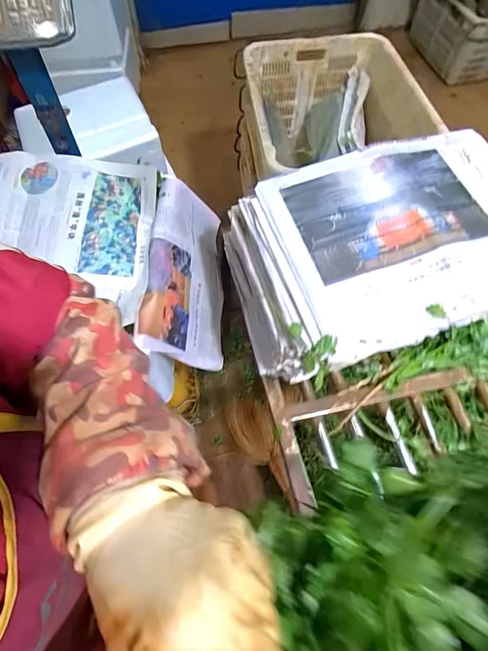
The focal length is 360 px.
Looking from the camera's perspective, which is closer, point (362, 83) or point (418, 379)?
point (418, 379)

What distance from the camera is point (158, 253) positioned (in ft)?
2.118

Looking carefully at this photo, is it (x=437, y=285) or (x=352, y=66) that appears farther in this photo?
(x=352, y=66)

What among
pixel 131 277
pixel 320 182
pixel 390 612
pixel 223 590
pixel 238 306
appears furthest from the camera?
pixel 238 306

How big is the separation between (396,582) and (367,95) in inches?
54.98

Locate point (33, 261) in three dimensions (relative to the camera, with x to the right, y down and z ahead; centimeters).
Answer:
(-17.9, -5.4, 28.8)

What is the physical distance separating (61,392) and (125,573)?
13.1 cm

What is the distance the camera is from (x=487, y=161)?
24.38 inches

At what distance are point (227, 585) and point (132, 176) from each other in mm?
719

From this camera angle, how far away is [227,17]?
2197mm

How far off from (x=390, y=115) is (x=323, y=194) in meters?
0.768

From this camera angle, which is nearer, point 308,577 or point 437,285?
point 308,577

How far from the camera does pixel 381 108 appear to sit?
3.751ft

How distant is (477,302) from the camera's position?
0.514 metres

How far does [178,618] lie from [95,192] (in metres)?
0.701

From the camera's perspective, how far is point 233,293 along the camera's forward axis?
1.129m

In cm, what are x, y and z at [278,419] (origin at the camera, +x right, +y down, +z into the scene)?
(5.4, 15.8, 61.4)

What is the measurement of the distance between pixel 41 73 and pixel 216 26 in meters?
2.033

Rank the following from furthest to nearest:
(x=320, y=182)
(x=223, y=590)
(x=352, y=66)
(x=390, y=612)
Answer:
(x=352, y=66), (x=320, y=182), (x=390, y=612), (x=223, y=590)

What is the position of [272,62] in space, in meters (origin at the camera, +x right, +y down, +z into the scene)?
(0.087, -0.889, 1.228)

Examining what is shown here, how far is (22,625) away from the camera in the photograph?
0.201 metres

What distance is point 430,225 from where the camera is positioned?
1.754 feet

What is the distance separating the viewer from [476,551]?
216mm
